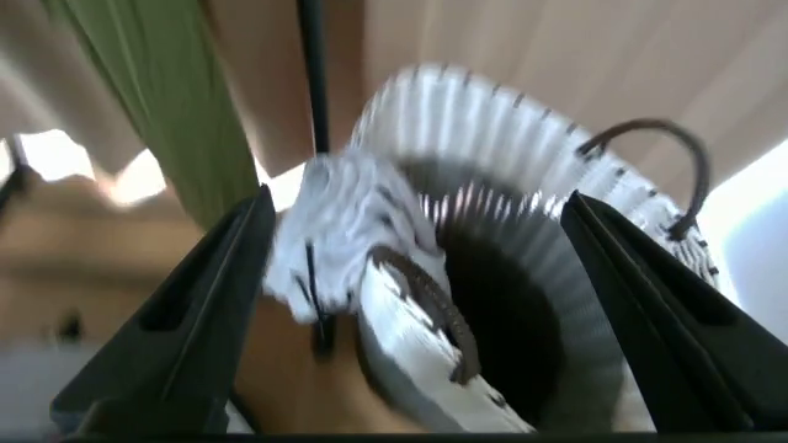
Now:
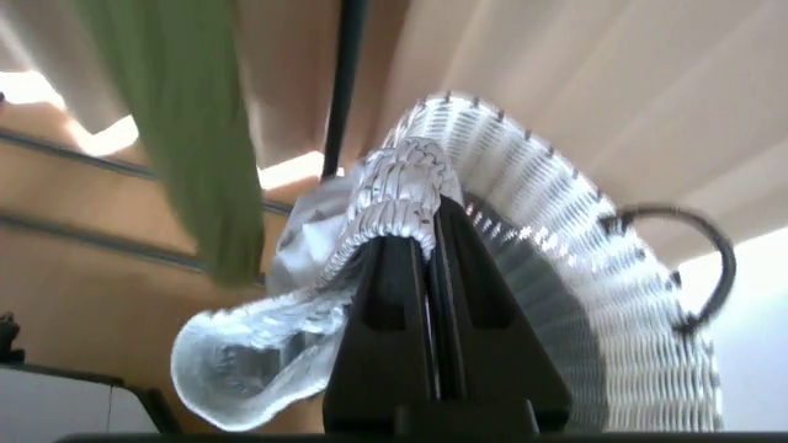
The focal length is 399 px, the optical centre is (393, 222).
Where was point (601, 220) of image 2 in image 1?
[578, 150]
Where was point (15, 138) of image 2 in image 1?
[56, 208]
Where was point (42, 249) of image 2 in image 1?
[92, 298]
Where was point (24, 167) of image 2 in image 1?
[66, 232]
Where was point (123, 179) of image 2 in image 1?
[152, 224]
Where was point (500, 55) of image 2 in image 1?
[457, 33]
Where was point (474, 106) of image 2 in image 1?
[441, 79]
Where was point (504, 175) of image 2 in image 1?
[484, 136]
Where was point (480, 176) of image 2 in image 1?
[464, 144]
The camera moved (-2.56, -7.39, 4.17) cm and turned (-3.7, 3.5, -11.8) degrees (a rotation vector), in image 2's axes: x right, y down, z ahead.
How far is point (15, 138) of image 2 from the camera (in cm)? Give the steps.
In image 1: (56, 208)
Lens distortion: too large to triangulate
Estimated depth ~ 73.5 cm
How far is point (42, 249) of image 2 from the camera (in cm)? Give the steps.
In image 1: (92, 298)
Lens distortion: too large to triangulate
Estimated depth ~ 67.7 cm
